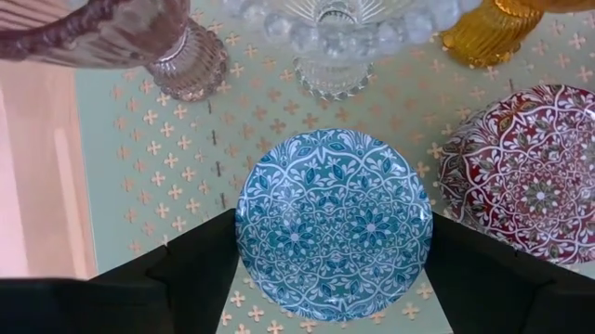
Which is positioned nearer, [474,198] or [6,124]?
[474,198]

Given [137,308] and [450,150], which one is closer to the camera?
[137,308]

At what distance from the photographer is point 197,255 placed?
0.071 metres

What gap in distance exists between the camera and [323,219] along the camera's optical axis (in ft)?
0.292

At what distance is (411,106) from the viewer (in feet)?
0.475

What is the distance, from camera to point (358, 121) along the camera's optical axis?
0.145 m

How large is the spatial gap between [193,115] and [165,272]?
0.343 feet

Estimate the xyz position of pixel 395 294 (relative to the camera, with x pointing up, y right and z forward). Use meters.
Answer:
(-0.038, 0.029, 0.092)

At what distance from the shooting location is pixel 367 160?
8.8 centimetres

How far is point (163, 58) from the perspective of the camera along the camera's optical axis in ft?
0.381

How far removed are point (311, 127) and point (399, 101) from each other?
0.044m

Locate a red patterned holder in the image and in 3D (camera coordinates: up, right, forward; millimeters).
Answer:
[530,172], at (-1, 76, 99)

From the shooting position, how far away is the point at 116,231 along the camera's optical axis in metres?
0.150

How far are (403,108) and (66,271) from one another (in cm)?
34.0

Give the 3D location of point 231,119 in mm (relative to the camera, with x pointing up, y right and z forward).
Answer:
(25, -34, 149)

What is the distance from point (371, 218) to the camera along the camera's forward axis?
88 mm

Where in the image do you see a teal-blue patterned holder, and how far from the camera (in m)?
[336, 217], 0.089 m

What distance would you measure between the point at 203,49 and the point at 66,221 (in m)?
0.270

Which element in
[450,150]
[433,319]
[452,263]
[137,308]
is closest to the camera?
[137,308]
